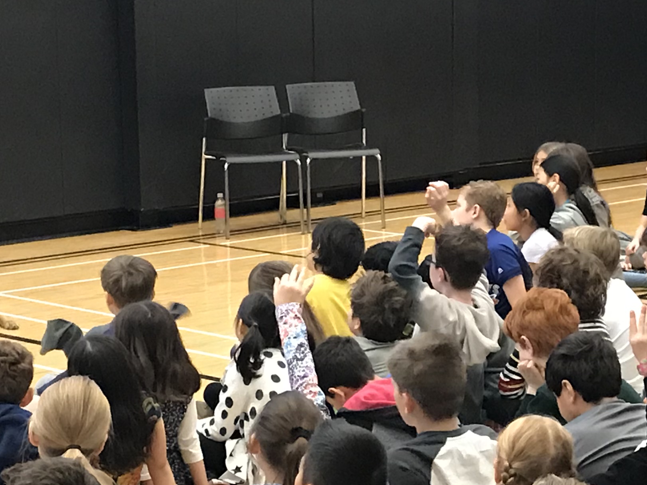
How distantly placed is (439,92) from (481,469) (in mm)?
9417

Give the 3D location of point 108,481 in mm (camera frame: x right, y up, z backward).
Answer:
(-510, -565, -4132)

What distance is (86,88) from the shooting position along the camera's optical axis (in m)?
11.7

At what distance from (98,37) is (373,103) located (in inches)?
90.0

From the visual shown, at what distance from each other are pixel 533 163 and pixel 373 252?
198 inches

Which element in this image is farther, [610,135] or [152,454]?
[610,135]

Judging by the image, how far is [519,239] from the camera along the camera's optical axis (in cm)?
724

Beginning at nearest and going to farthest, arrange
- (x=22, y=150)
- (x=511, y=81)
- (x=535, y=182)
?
(x=535, y=182) < (x=22, y=150) < (x=511, y=81)

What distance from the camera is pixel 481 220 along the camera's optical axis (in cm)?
683

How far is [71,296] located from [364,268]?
11.0 feet

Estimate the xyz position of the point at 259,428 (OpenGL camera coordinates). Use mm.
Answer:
(-153, -446, -4191)

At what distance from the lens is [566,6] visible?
570 inches

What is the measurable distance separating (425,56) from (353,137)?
0.99 meters

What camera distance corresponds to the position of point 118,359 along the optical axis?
16.0 ft

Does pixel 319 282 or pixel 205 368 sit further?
pixel 205 368

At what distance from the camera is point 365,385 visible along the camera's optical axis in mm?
4701

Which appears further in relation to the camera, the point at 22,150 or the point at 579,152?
the point at 22,150

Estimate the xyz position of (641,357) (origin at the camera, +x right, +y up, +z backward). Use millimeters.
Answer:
(700, -252, -3844)

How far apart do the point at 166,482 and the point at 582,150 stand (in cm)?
314

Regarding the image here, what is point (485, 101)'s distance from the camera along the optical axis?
1390cm

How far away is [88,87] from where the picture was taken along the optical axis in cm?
1169

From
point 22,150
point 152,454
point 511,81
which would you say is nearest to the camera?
point 152,454

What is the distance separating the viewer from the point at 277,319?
5.37 metres
